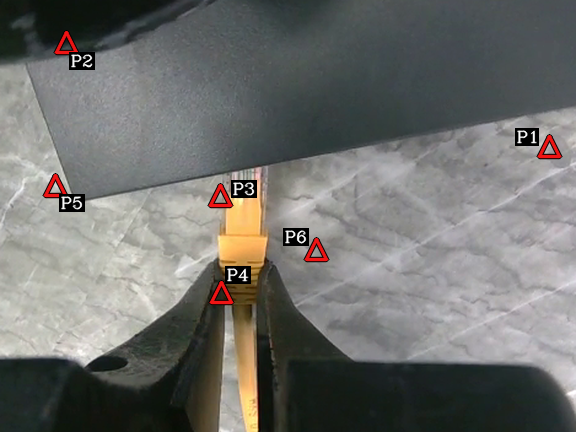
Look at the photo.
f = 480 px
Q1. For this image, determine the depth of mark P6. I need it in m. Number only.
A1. 0.148

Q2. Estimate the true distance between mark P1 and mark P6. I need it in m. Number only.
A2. 0.070

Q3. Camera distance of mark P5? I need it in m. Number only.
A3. 0.143

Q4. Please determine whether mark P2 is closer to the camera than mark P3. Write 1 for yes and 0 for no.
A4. 1

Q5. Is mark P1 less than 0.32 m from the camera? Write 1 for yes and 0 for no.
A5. 1

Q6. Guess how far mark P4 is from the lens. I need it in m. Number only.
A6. 0.119

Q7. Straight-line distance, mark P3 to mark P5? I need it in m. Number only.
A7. 0.051

